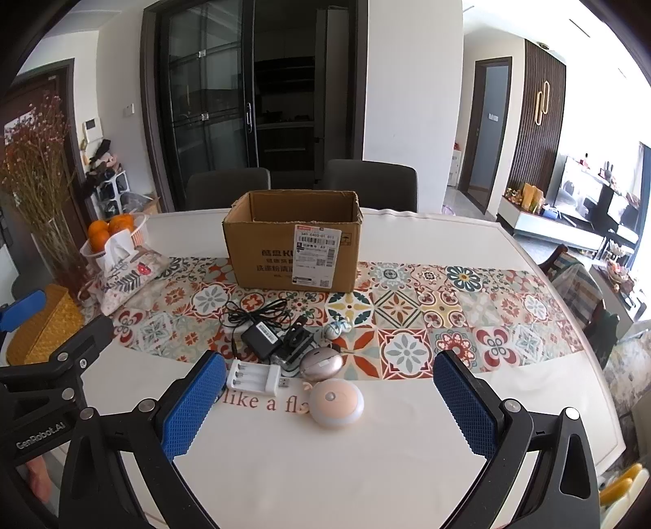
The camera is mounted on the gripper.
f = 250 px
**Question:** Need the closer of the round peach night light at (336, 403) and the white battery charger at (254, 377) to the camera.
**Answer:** Going with the round peach night light.

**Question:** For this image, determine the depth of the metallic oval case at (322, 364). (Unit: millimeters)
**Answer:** Depth: 339 mm.

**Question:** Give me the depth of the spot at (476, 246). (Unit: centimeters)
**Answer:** 64.7 cm, roughly.

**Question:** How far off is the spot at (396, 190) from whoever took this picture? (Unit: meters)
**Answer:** Around 0.917 m.

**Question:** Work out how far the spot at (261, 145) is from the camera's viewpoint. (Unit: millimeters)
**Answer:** About 3092 mm from the camera.

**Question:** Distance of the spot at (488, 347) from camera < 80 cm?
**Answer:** Yes

